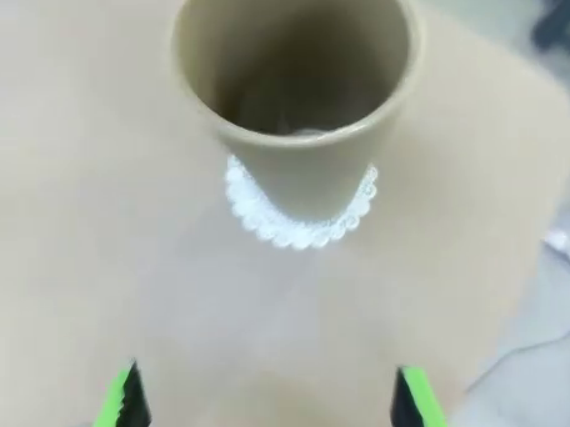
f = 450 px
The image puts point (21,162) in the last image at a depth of 32.2 centimeters.
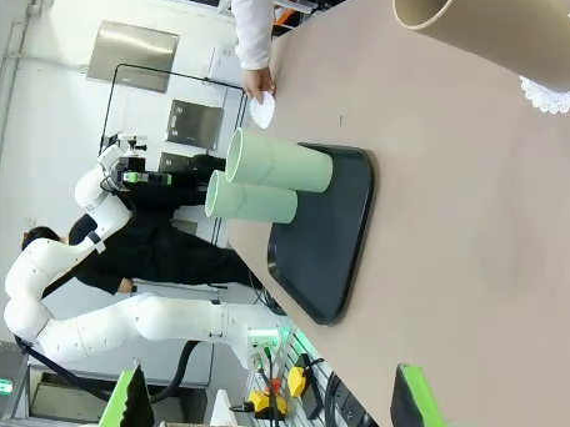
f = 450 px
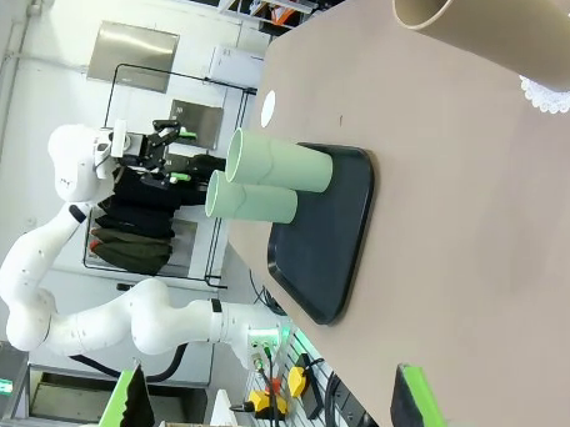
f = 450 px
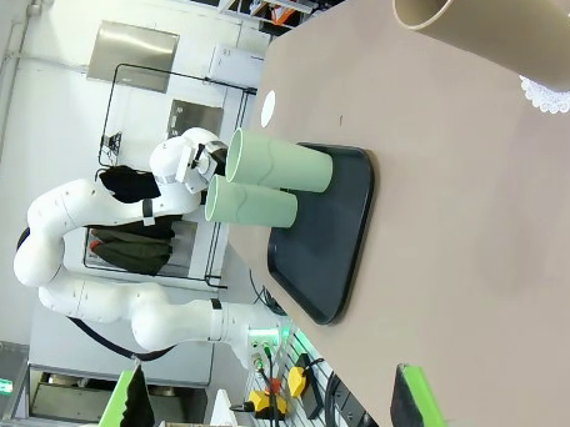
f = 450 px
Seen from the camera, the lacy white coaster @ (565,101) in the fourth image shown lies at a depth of 32.6 centimeters.
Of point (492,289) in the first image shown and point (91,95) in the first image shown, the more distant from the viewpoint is point (91,95) in the first image shown.
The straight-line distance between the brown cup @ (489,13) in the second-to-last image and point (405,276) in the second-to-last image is 32.5 centimeters.
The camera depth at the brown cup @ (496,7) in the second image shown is 25.0 centimeters.
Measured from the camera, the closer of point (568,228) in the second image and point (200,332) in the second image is point (568,228) in the second image.
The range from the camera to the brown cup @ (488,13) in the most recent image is 25.2 centimeters.
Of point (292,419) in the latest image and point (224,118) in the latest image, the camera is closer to point (292,419) in the latest image.
